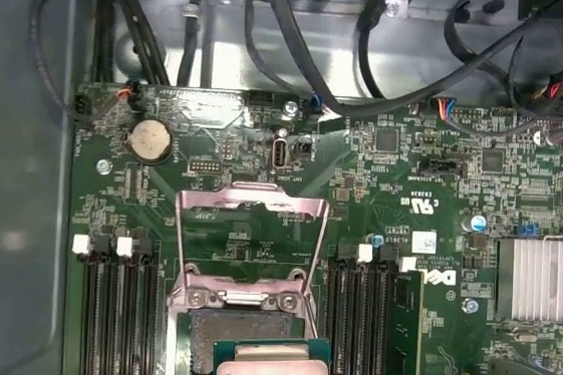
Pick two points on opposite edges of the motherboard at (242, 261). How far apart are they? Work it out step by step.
Real size: about 25.1 cm
Opposite edges: (68, 261), (549, 261)
Apparent size = 549 - 68 = 481 px
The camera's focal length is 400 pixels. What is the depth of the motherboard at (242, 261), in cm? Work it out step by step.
Distance from the camera = focal length * real size / apparent size = 400 * 25.1 / 481 = 20.9 cm
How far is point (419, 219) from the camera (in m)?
0.213
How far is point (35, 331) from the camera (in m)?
0.182
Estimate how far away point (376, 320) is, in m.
0.207
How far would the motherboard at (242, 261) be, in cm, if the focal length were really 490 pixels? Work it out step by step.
Distance from the camera = focal length * real size / apparent size = 490 * 25.1 / 481 = 25.6 cm
